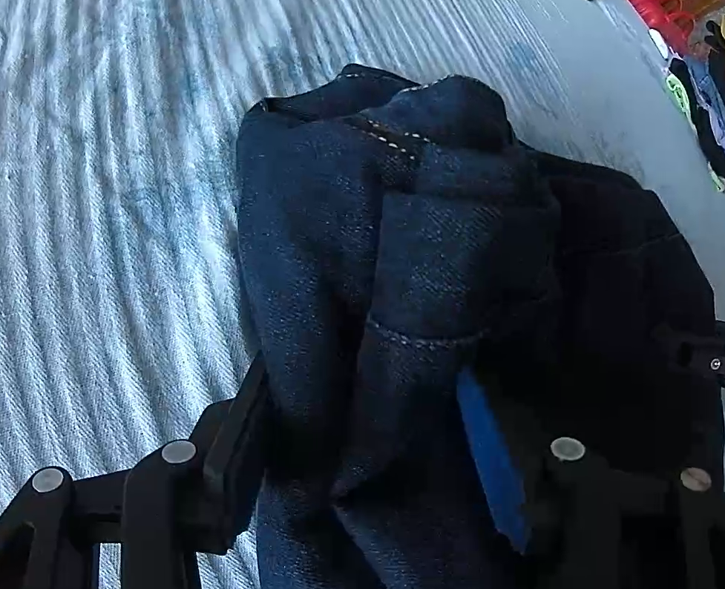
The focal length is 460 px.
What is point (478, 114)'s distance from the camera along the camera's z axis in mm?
91

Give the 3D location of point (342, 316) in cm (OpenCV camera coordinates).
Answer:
(-0.4, 0.5, 9.8)

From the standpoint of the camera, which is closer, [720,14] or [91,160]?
[91,160]

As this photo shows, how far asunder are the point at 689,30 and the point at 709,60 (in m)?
0.47

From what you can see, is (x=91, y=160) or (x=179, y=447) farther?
(x=91, y=160)

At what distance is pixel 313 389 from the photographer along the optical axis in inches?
3.84

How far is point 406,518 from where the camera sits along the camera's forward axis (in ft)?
0.31

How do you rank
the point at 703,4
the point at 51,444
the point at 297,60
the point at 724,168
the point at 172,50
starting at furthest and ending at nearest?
1. the point at 703,4
2. the point at 724,168
3. the point at 297,60
4. the point at 172,50
5. the point at 51,444

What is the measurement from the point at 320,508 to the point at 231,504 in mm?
33

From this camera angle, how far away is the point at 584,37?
1.259 ft

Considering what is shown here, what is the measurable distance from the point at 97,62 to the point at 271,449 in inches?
5.51

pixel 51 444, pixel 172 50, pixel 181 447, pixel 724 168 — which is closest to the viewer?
pixel 181 447

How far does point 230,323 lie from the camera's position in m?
0.13

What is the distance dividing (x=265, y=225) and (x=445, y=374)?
0.173ft

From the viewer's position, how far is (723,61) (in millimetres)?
481

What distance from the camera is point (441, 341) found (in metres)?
0.09

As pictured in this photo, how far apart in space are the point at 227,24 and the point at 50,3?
77mm

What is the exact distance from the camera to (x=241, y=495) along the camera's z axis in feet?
0.24

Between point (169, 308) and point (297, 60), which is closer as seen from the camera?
point (169, 308)

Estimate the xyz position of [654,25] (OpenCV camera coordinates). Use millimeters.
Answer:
(680, -599, 753)

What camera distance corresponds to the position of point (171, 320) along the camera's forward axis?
12.4 cm

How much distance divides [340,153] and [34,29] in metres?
0.14

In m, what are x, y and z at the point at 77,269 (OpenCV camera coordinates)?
(-0.081, -0.005, 0.112)
